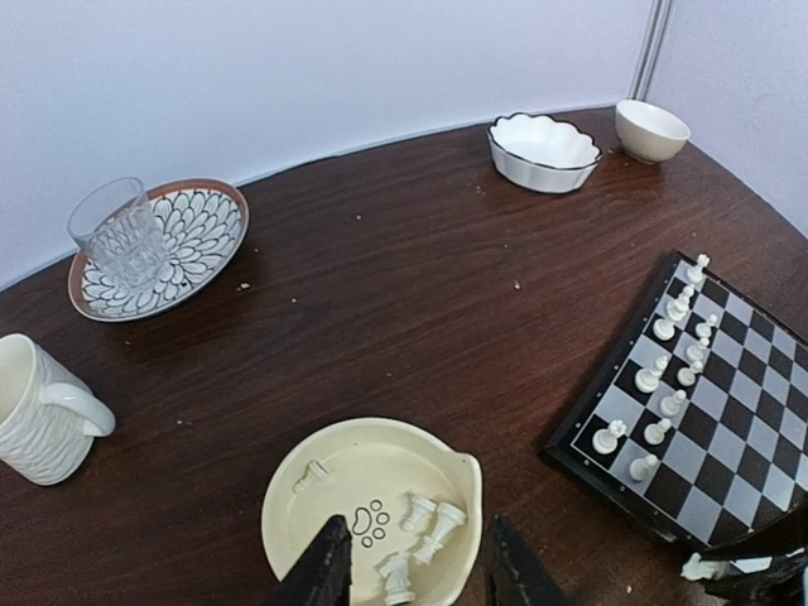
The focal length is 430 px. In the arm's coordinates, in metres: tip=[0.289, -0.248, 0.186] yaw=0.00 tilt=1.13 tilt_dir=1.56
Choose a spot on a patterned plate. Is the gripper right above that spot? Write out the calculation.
Patterned plate: at (203, 215)
Going straight down, the gripper lands at: (410, 581)
Error right in the picture: about -0.237 m
Error up in the picture: about 0.335 m
Picture right, in the arm's axes = (cos(yaw), sin(yaw)) = (cos(0.00), sin(0.00)) = (1.000, 0.000)
Picture up, in the arm's axes = (-sin(yaw), cos(yaw)) = (0.000, 1.000)
Move = error right * picture right + error up * picture up = -0.237 * (1.000, 0.000) + 0.335 * (0.000, 1.000) = (-0.237, 0.335) m
New position = tip + move = (0.289, -0.248) + (-0.237, 0.335) = (0.052, 0.087) m
Length of the move = sqrt((-0.237)^2 + 0.335^2) = 0.410 m
Lined up (within 0.02 m)? 0.410 >= 0.02, so no
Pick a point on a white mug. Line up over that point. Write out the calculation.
White mug: at (52, 415)
Going straight down, the gripper lands at: (410, 581)
Error right in the picture: about -0.264 m
Error up in the picture: about 0.066 m
Picture right, in the arm's axes = (cos(yaw), sin(yaw)) = (cos(0.00), sin(0.00)) = (1.000, 0.000)
Picture up, in the arm's axes = (-sin(yaw), cos(yaw)) = (0.000, 1.000)
Move = error right * picture right + error up * picture up = -0.264 * (1.000, 0.000) + 0.066 * (0.000, 1.000) = (-0.264, 0.066) m
New position = tip + move = (0.289, -0.248) + (-0.264, 0.066) = (0.025, -0.182) m
Length of the move = sqrt((-0.264)^2 + 0.066^2) = 0.272 m
Lined up before the move (within 0.02 m)? 0.272 >= 0.02, so no
